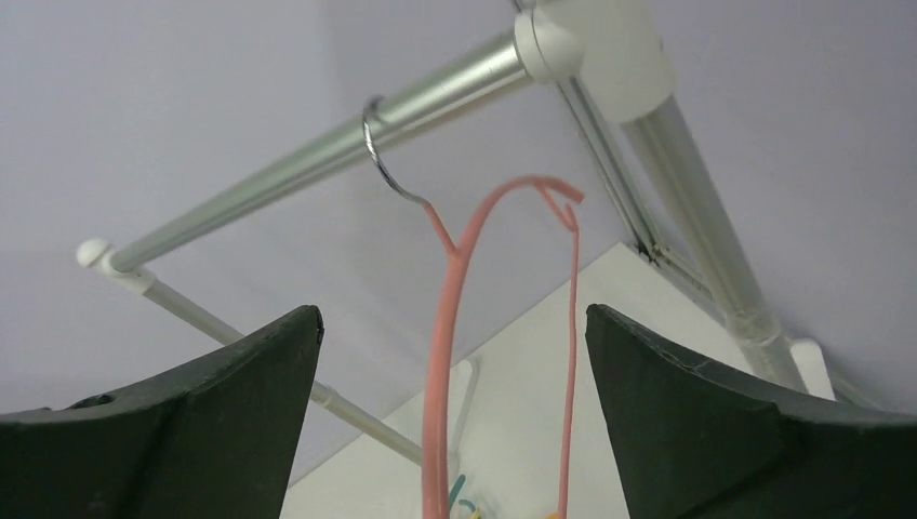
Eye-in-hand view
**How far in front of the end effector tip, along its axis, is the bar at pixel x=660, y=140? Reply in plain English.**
Something like 50 mm.

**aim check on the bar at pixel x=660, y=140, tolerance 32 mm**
no

